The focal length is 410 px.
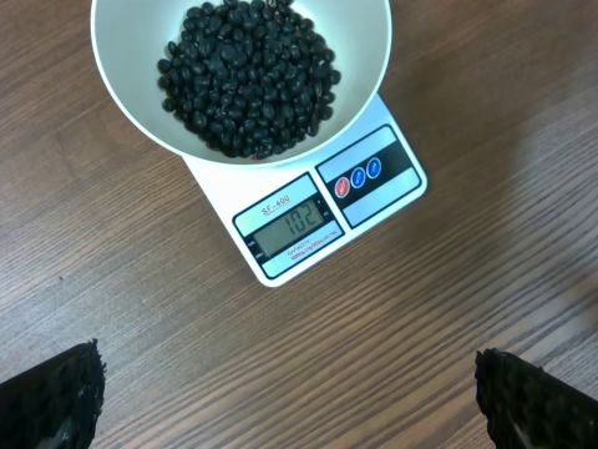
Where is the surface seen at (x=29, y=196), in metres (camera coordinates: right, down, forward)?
(-0.209, -0.022, 0.311)

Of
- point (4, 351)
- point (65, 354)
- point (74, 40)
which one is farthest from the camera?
point (74, 40)

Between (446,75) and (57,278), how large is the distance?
0.35 m

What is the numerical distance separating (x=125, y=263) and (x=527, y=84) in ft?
1.20

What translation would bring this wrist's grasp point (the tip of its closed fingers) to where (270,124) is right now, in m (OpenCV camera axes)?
(-0.018, -0.101, 0.178)

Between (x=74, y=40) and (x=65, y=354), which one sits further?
(x=74, y=40)

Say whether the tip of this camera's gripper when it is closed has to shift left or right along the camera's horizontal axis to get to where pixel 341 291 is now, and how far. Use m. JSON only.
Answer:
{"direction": "right", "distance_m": 0.035}

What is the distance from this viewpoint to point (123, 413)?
0.998ft

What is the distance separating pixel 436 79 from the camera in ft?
1.12

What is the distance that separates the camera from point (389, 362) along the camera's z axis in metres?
0.32

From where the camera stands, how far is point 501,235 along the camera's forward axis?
335 mm

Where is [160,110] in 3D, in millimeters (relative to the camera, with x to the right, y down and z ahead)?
(-91, -75, 266)

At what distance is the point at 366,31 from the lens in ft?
0.84

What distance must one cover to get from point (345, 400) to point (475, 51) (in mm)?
310

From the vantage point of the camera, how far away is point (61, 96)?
0.32m

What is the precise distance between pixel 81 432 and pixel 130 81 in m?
0.21

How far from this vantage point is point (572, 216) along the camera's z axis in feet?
1.12

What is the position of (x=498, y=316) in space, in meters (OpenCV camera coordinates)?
(0.164, 0.075, 0.330)

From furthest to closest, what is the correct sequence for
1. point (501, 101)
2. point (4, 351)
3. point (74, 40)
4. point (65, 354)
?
point (501, 101) > point (74, 40) > point (4, 351) > point (65, 354)

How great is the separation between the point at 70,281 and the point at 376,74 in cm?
26.7

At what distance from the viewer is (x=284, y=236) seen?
0.994ft

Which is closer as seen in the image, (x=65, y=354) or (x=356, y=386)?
(x=65, y=354)

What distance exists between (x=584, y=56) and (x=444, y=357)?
0.950 ft

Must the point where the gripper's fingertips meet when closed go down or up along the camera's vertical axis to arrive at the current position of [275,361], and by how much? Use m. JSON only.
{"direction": "down", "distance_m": 0.072}

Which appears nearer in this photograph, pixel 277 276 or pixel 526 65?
pixel 277 276

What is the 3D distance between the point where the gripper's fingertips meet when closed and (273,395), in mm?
240

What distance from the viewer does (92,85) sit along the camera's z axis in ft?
1.05
